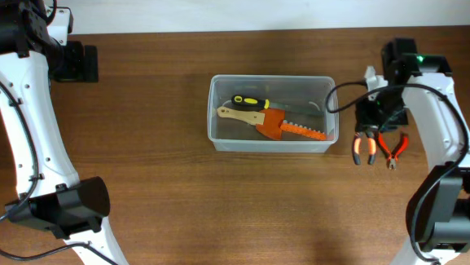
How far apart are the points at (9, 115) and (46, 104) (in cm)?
4.3
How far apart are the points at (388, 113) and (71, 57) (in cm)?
58.7
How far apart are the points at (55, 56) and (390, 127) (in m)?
0.643
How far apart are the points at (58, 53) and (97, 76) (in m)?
0.087
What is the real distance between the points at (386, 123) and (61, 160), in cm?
59.7
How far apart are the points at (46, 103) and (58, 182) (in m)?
0.105
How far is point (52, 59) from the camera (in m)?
0.568
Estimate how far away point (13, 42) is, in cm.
45.0
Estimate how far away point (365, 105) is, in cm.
77.4
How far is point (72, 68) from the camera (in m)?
0.633
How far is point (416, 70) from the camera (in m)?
0.588
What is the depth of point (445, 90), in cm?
56.0
